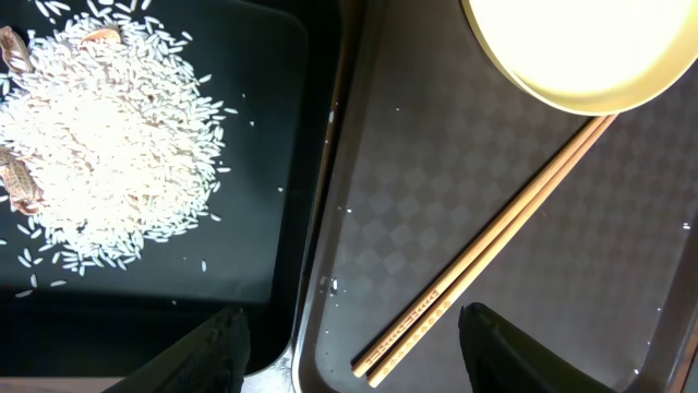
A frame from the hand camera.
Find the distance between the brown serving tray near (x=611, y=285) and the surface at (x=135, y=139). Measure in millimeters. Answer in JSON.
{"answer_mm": 325}

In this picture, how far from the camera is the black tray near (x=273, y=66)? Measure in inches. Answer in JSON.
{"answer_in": 7.1}

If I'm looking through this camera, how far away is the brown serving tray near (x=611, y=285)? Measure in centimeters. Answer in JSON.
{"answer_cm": 26.1}

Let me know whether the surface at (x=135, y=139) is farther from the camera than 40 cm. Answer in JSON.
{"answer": false}

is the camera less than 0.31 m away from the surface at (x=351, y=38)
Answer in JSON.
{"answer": true}

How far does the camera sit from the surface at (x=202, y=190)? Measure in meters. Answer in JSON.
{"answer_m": 0.183}

